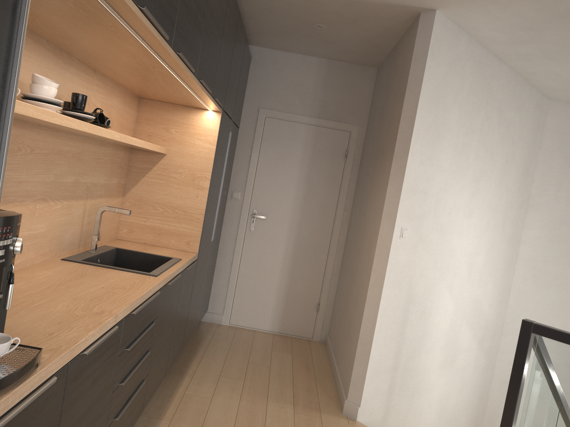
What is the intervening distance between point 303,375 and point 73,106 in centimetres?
267

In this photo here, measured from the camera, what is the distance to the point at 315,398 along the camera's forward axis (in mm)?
3483

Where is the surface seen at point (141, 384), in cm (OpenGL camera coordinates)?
(-71, -85, -246)

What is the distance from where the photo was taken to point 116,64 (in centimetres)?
239

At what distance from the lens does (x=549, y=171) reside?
474 cm

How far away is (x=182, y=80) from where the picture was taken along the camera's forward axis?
2.50 meters

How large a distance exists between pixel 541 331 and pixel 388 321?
3.65 ft

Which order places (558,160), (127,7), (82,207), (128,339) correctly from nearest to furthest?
1. (127,7)
2. (128,339)
3. (82,207)
4. (558,160)

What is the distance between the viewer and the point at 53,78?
2259 millimetres

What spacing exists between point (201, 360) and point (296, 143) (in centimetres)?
216

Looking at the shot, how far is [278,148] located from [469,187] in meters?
1.80

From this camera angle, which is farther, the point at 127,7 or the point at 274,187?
the point at 274,187

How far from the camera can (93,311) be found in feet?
6.05

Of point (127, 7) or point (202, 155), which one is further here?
point (202, 155)

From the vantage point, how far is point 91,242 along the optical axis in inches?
121

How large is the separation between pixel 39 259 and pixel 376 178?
2352 mm

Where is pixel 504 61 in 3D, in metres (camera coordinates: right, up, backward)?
(1.72, 1.19, -3.87)

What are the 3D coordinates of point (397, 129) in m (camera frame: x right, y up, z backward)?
(0.74, 0.55, -3.25)

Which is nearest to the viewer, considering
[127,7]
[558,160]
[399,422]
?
[127,7]

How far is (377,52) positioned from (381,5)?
1020mm

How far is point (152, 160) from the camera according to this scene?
353 cm

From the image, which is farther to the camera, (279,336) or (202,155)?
(279,336)

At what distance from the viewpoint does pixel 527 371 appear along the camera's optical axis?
2.50 m
